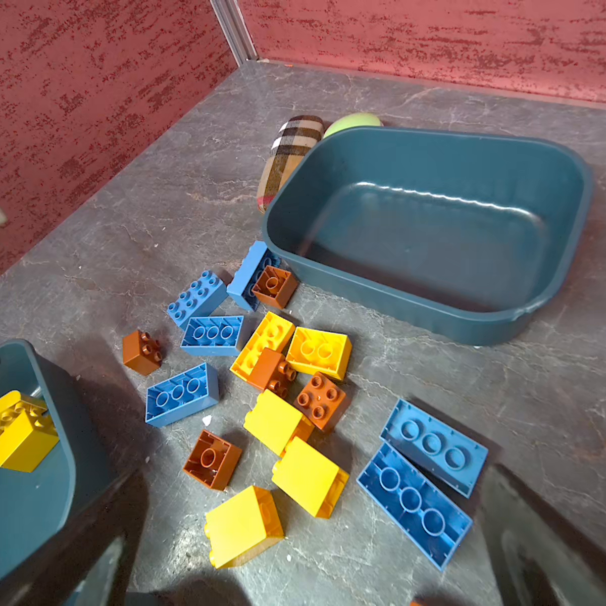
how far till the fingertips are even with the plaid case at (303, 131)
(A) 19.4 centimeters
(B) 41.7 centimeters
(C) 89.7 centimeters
B
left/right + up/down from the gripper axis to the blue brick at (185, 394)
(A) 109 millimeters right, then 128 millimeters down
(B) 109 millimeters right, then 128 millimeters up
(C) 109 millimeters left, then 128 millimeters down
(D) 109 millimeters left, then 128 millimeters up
C
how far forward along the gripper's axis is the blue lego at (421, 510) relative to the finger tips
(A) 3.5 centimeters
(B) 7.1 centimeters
B
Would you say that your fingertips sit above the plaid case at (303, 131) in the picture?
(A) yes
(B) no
B
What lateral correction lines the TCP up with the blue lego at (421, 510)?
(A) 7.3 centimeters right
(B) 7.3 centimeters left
A
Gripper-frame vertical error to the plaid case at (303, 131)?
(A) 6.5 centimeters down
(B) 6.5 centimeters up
B
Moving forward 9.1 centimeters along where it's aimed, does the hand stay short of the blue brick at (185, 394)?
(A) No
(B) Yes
B
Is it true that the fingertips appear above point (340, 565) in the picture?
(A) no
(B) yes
B
